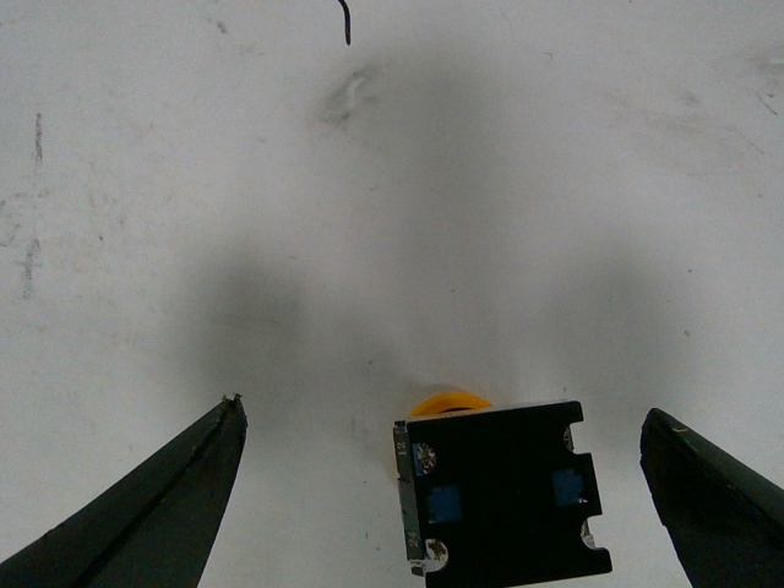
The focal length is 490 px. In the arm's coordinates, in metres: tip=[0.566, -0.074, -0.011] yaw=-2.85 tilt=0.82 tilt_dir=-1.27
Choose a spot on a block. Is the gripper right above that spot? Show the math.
Block: pixel (500, 490)
Going straight down, the gripper lands at: (435, 403)
Offset right in the image: about 0.010 m
Offset up in the image: about -0.016 m
Image right, in the arm's axes = (cos(yaw), sin(yaw)) = (cos(-2.85), sin(-2.85)) = (-0.958, -0.287)
Image up, in the arm's axes = (-sin(yaw), cos(yaw)) = (0.287, -0.958)
Move = offset right * image right + offset up * image up = 0.010 * (-0.958, -0.287) + (-0.016) * (0.287, -0.958) = (-0.014, 0.012) m
New position = tip + move = (0.566, -0.074) + (-0.014, 0.012) = (0.552, -0.062) m
Distance to move = sqrt((-0.014)^2 + 0.012^2) = 0.018 m
Lined up (within 0.02 m)? 0.018 < 0.02, so yes
